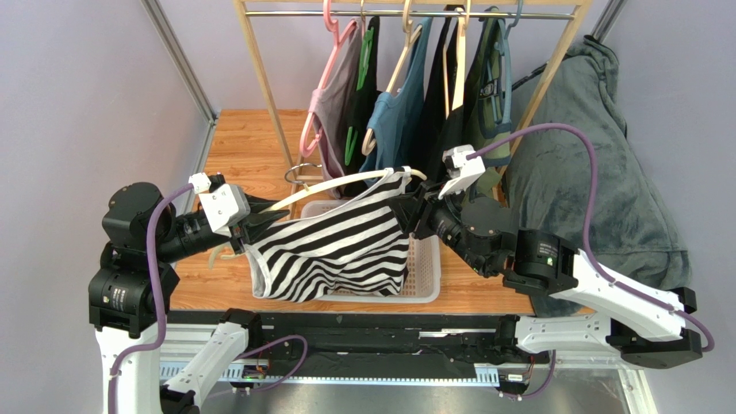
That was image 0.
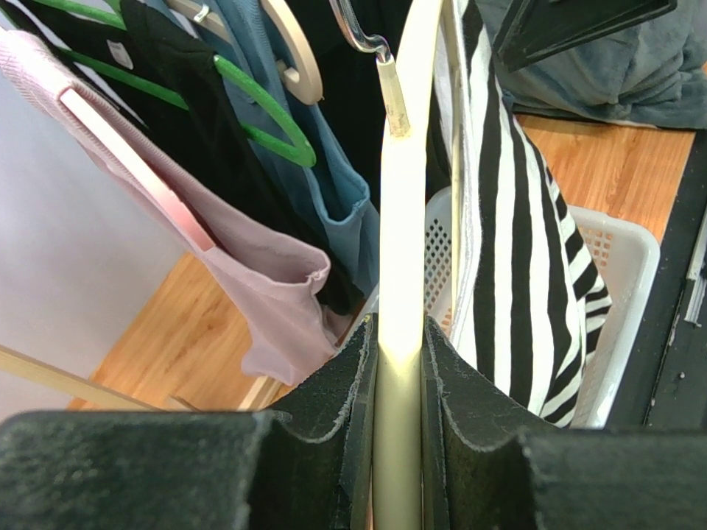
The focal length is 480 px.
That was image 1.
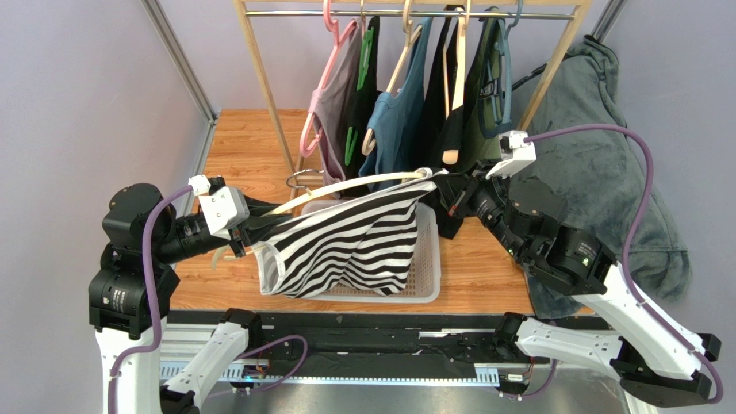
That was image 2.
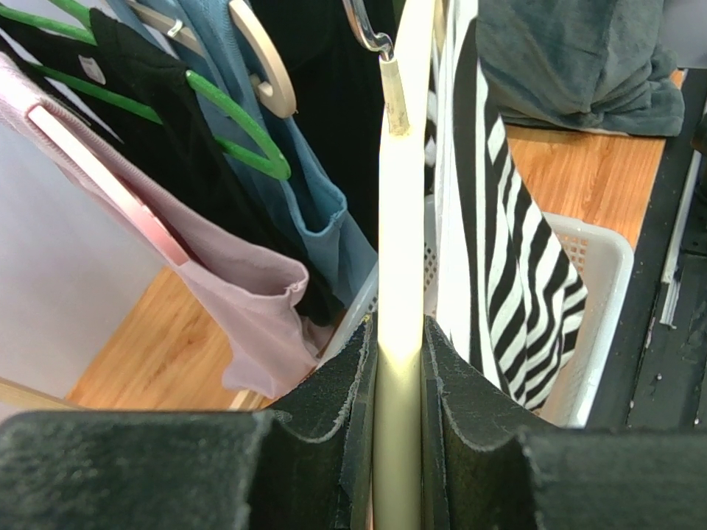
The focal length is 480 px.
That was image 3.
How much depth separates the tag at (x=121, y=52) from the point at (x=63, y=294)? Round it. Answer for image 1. 0.36 m
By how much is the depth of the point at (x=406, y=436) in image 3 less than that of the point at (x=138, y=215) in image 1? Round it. 0.67 m
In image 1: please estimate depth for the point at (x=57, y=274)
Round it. 0.71 m
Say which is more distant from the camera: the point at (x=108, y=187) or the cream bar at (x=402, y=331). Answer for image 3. the point at (x=108, y=187)
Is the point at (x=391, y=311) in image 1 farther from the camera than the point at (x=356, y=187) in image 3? no
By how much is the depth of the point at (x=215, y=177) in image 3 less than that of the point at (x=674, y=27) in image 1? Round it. 0.25 m
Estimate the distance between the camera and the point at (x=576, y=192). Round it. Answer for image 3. 0.65 m
